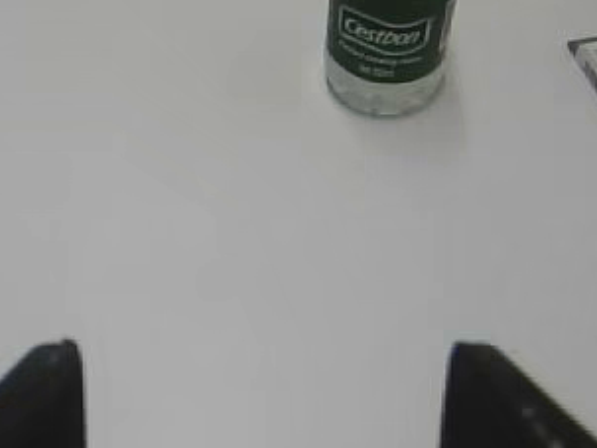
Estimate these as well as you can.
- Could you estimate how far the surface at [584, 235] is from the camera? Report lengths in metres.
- Looks like 0.437 metres.
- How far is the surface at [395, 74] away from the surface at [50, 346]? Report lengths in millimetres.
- That's roughly 353 millimetres.
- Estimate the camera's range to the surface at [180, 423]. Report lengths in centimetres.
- Its depth is about 37.5 centimetres.
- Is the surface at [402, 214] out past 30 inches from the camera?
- nope
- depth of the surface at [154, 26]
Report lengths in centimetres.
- That's 51.1 centimetres.
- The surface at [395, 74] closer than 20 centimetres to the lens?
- nope
